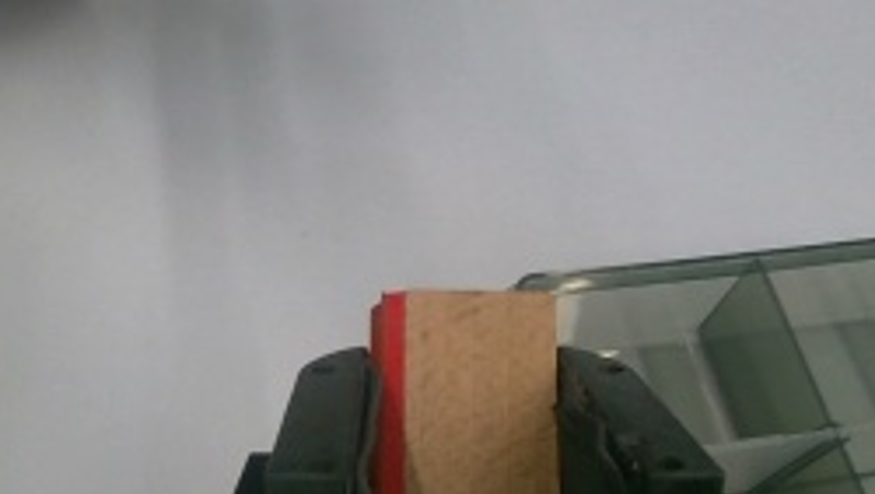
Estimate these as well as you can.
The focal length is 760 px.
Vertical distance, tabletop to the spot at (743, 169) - 0.00 metres
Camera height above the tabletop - 0.19 metres
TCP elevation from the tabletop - 0.09 metres
